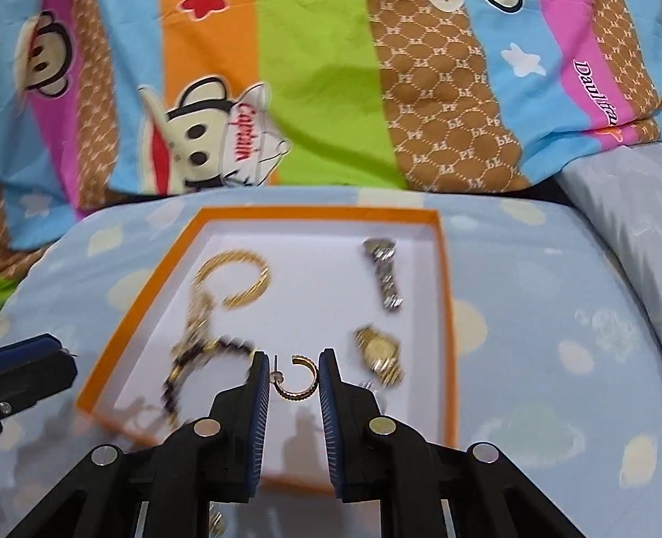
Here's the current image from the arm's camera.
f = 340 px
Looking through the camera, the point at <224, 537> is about 12.3 centimeters away.
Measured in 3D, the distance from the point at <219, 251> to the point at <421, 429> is 21.6 centimeters.
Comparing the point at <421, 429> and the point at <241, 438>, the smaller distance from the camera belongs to the point at <241, 438>.
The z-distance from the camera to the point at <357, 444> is 7.5 centimeters.
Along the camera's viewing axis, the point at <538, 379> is 17.2 centimeters out.
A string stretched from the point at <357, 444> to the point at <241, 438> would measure 2.9 centimeters.
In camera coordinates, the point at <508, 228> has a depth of 27.7 centimeters.
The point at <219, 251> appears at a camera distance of 28.5 centimeters.
